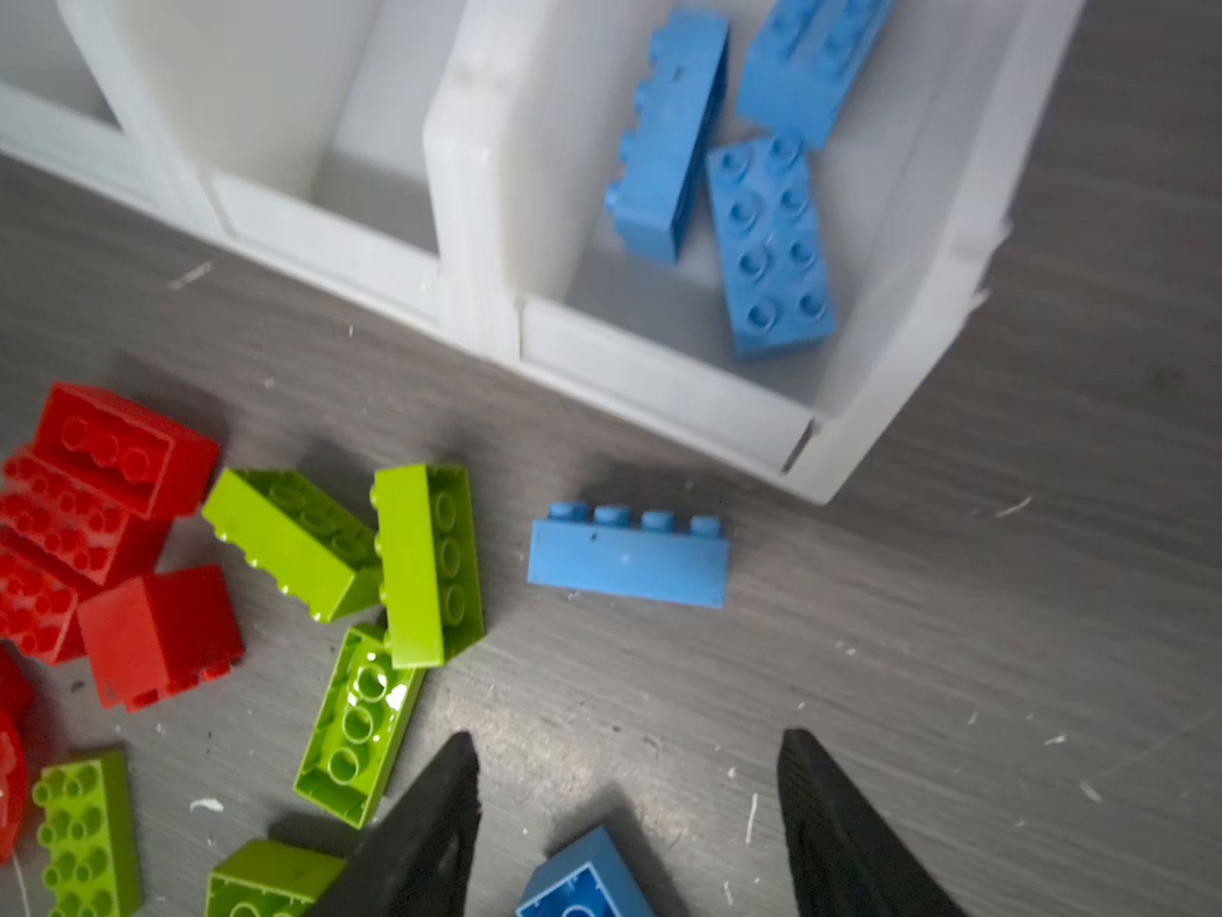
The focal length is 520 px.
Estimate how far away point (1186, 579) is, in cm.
16.6
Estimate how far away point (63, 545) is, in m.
0.208
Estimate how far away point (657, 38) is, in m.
0.159
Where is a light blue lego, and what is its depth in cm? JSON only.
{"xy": [809, 49], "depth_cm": 14.9}
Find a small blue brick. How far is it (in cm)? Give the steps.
Position in the image: (764, 208)
Edges: (720, 254), (819, 238)
Size in pixels = √((819 − 720)² + (254 − 238)²) = 100 px
Real size ≈ 3.0 cm
Depth = focal length × real size / size in pixels = 520 × 3.0 / 100 = 15.6 cm
